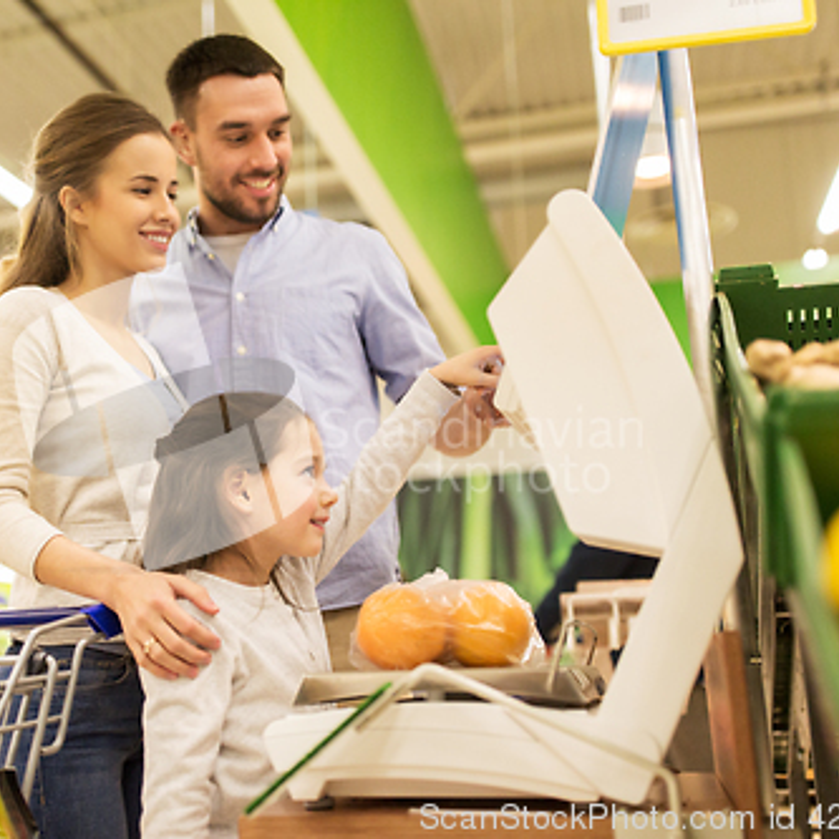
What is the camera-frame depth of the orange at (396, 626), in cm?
83.8
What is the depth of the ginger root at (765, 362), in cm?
58.4
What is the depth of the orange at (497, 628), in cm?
84.1
